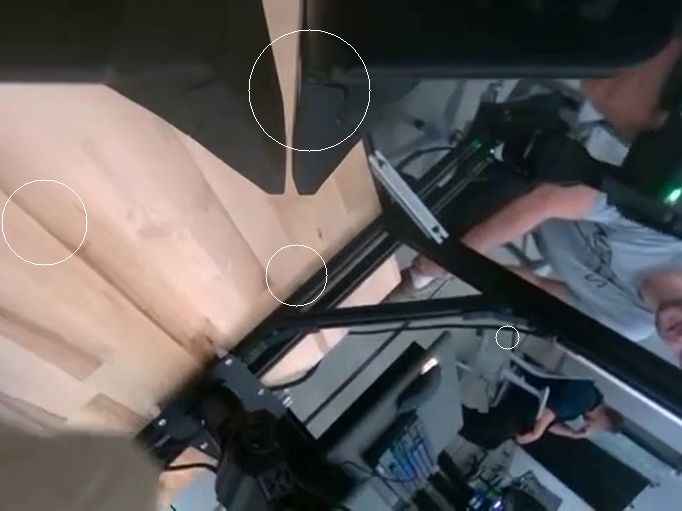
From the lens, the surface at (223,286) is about 55.2 cm away.
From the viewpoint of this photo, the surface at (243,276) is 56.6 cm away.
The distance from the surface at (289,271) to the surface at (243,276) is 7.4 cm.
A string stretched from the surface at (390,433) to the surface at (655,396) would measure 58.2 cm.
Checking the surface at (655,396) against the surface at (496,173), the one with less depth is the surface at (655,396).
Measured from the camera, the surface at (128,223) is 43.1 cm away.
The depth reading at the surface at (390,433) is 95.8 cm.
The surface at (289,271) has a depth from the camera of 62.1 cm.
